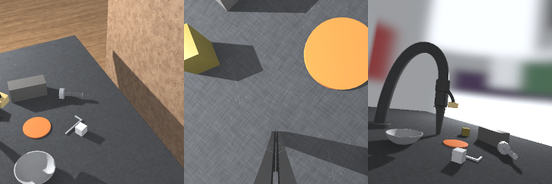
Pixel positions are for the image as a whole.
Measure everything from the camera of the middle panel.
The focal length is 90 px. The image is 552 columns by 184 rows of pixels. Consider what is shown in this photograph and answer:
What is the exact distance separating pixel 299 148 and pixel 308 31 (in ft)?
0.488

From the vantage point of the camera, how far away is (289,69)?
12.2 cm

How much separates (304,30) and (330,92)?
0.285 ft

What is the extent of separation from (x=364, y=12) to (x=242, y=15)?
158 millimetres

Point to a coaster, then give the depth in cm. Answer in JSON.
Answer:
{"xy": [338, 53], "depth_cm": 11.6}

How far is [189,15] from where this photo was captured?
128 millimetres

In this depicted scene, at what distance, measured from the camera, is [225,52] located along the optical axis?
0.410 ft

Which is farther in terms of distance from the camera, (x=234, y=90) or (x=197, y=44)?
(x=234, y=90)

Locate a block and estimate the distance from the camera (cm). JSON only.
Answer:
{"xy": [197, 52], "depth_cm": 9.2}

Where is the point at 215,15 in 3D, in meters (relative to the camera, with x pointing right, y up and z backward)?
(-0.082, 0.102, -0.127)

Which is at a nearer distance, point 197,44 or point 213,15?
point 197,44

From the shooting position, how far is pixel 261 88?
0.122 meters

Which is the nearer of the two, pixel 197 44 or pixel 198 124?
pixel 197 44

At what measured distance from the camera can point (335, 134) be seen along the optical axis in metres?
0.118

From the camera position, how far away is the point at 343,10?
0.122 metres

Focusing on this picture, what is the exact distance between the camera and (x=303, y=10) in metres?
0.123

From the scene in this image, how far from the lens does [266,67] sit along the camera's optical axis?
0.403 feet

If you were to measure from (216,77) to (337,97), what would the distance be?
6.23 inches

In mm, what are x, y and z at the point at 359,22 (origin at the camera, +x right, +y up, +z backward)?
(103, 86, -117)
